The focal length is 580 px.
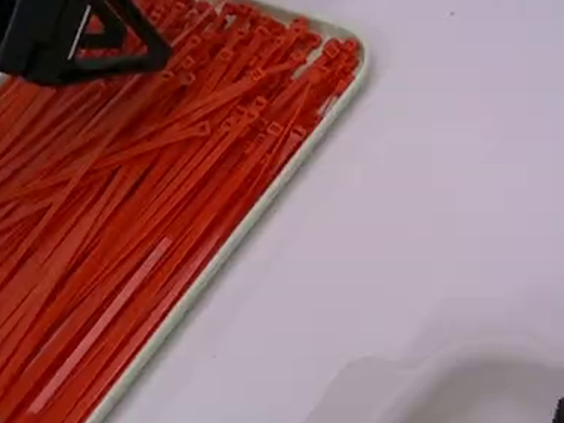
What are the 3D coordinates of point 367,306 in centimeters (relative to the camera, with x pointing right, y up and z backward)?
(4.3, -4.8, -29.0)

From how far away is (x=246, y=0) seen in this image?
1.360 feet

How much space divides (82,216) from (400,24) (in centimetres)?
23.6

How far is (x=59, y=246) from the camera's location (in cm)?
34.2

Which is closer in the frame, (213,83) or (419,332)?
(419,332)

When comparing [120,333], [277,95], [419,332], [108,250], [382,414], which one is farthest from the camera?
[277,95]

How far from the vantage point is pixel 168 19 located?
415mm

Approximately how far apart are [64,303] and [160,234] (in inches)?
2.60

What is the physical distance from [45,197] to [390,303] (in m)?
0.23

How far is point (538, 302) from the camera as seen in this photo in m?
0.27

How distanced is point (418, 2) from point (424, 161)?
12.8 cm

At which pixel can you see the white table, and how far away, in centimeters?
(563, 127), 31.2 centimeters

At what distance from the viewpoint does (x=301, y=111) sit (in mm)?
348

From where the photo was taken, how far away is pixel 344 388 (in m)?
0.27

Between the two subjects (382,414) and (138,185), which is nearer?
(382,414)

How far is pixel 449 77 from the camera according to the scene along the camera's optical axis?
1.144ft

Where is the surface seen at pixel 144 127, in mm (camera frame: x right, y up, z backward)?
(-87, 53, -365)

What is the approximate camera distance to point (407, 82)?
35.5cm
